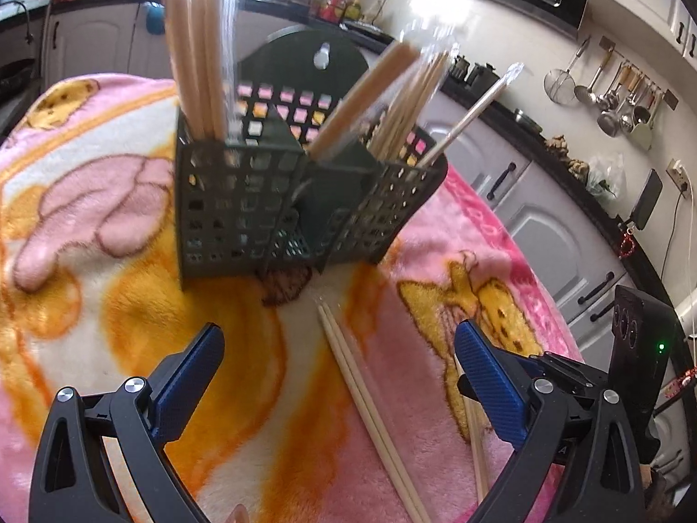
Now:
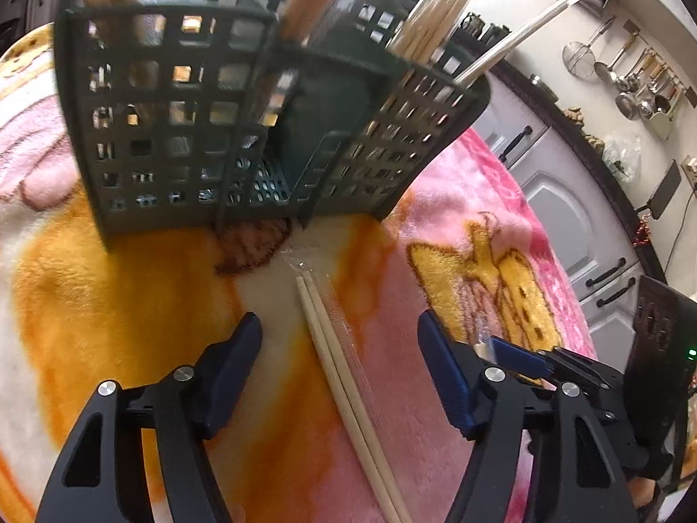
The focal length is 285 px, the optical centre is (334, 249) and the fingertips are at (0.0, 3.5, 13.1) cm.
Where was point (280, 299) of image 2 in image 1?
[307, 321]
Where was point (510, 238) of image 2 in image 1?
[488, 270]
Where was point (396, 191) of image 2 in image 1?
[385, 243]
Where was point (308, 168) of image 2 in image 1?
[323, 233]
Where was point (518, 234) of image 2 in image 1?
[497, 265]
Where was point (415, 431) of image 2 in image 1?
[408, 414]
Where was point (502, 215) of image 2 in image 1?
[481, 251]
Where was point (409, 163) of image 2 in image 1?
[393, 223]
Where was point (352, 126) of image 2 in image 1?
[351, 205]
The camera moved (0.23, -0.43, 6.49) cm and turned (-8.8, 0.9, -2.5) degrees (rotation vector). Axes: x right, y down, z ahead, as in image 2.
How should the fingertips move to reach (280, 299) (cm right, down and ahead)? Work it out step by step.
In image 1: (307, 321)
Lens distortion: small
With the camera's turn undone = (307, 321) rotated by (8.8, -0.9, 2.5) degrees = (301, 275)
Disparity in y = 275 - 299 = -24 px
Pixels from centre = 275 - 249 = 26 px
Depth = (focal length × move down - pixels from centre × move ahead) / disparity = (285 × (-0.43) - 26 × 6.49) / (-24) = (-122.55 - 168.74) / (-24) = -291.29 / (-24) = 12.1 cm
Right of the camera = (x - centre x) × depth / focal length = (280 - 334) × 12.1 / 285 = -2.3 cm
Down from the camera = (y - centre y) × depth / focal length = (299 - 249) × 12.1 / 285 = 2.1 cm
Offset = (right, down, depth) - fingertips = (-2.3, 2.1, 12.1) - (0.0, 3.5, 13.1) = (-2.3, -1.4, -1.0) cm
Would the fingertips close on that exact spot? maybe
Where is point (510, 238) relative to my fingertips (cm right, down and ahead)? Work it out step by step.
In image 1: (488, 270)
Lens distortion: too large to triangulate
Depth by eye ≈ 26.6 cm
Right of the camera ≈ 18.9 cm
Down from the camera ≈ -1.2 cm
Offset = (right, down, depth) - fingertips = (18.9, -1.2, 26.6) - (0.0, 3.5, 13.1) = (18.9, -4.7, 13.5) cm
Would the fingertips close on that exact spot? no
